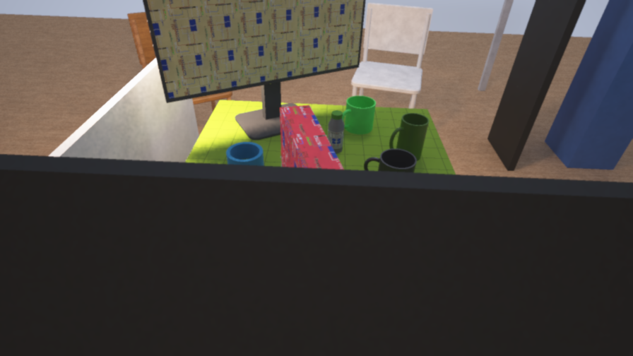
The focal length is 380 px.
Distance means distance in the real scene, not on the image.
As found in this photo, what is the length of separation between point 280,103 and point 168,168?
0.922 m

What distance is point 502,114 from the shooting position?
8.390 ft

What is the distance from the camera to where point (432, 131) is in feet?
3.882

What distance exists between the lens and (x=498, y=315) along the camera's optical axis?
0.368 metres

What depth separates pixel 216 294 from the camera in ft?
1.198

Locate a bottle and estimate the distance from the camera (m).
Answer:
[336,131], 1.020 m

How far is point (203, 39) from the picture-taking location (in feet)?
3.136

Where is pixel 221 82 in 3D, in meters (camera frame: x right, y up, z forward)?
(-0.263, 0.263, 1.042)

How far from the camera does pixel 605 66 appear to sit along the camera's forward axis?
220.3cm

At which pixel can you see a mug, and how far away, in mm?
[359,116], 1116 mm

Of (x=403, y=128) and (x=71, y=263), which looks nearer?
(x=71, y=263)

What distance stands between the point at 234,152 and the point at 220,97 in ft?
4.324

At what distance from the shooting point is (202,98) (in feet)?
7.074

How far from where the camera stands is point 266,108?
46.00 inches

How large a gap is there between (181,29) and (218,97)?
130.8 cm

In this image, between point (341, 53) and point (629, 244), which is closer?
point (629, 244)

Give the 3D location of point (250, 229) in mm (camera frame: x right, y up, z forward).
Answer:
(-54, -42, 310)

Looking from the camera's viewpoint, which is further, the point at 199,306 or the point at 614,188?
the point at 199,306

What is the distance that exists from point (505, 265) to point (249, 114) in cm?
101.2

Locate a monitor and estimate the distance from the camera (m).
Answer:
(251, 48), 1.030 m
